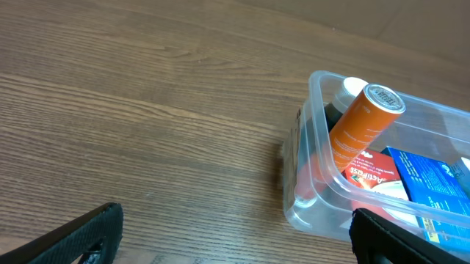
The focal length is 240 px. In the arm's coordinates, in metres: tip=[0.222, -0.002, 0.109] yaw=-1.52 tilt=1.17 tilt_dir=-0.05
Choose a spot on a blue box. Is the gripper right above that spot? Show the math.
Blue box: at (435, 190)
Where the gripper would land: below the picture
Offset right in the picture ≈ 0.242 m
Offset up in the picture ≈ 0.083 m
Picture right, in the arm's axes = (cos(yaw), sin(yaw)) = (cos(-1.52), sin(-1.52)) = (0.051, -0.999)
Picture up, in the arm's axes = (-sin(yaw), cos(yaw)) = (0.999, 0.051)
Move = offset right · picture right + offset up · picture up = 0.242 · (0.051, -0.999) + 0.083 · (0.999, 0.051) = (0.095, -0.238) m
Goal = tip + move = (0.222, -0.002) + (0.095, -0.238) = (0.317, -0.240) m
Distance to move = √(0.095² + (-0.238)²) = 0.256 m
Lined up (within 0.02 m)? 0.256 ≥ 0.02, so no
